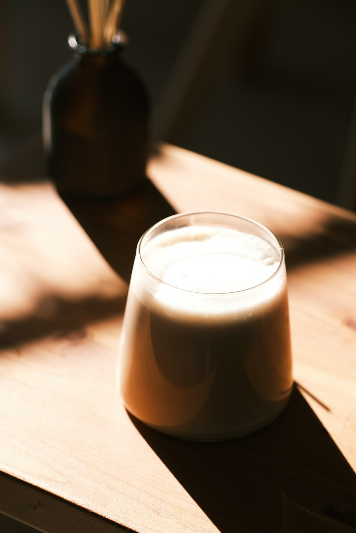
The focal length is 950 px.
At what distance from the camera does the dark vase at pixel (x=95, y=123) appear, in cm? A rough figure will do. 65cm
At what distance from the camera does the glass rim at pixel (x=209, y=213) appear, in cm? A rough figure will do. 51cm
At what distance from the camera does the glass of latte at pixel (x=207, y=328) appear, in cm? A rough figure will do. 46cm
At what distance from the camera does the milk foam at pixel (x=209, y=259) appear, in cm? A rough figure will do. 49cm
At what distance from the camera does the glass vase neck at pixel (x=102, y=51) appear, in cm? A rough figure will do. 65cm
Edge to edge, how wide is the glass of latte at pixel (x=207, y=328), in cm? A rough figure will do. 8cm
